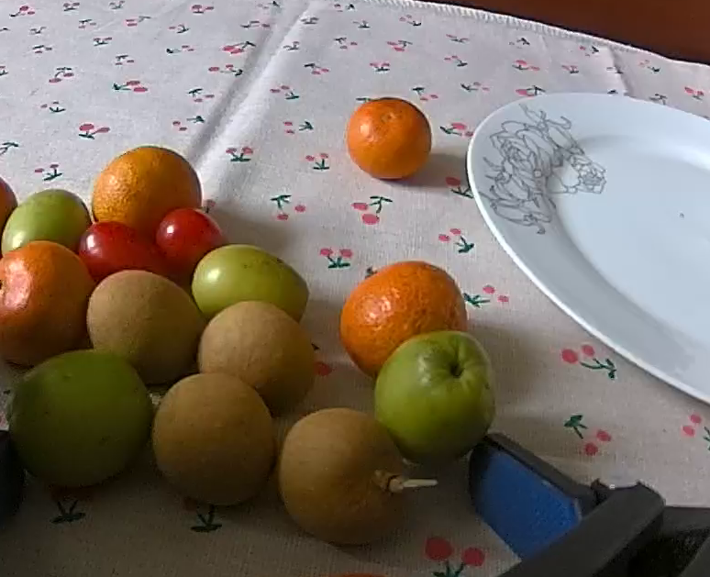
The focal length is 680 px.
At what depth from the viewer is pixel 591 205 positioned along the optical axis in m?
0.249

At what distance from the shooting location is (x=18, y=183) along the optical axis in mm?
227

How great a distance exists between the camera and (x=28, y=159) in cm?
24.1

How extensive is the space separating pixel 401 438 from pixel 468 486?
26mm

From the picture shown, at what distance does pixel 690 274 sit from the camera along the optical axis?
22.4 cm

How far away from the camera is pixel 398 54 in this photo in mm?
344

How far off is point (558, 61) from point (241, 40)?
18.1cm

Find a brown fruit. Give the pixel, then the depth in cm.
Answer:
[340, 474], 12.9 cm

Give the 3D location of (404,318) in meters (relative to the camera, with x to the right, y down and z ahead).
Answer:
(0.011, 0.007, 0.157)

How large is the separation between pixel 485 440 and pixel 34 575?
99 mm

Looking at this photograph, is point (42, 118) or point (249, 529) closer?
point (249, 529)

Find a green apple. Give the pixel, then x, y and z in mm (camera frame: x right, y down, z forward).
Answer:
[80,415], at (-55, 26, 129)

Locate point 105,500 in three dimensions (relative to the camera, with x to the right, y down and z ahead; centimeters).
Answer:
(-5.3, 4.7, 13.7)

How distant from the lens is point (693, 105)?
35.4cm

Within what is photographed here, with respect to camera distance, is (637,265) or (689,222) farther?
(689,222)

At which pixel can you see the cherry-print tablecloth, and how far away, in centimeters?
(162,58), 32.2 centimeters

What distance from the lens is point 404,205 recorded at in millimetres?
241

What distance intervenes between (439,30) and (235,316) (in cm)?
28.2

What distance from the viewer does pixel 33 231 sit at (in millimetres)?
176

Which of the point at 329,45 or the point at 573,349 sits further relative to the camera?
the point at 329,45
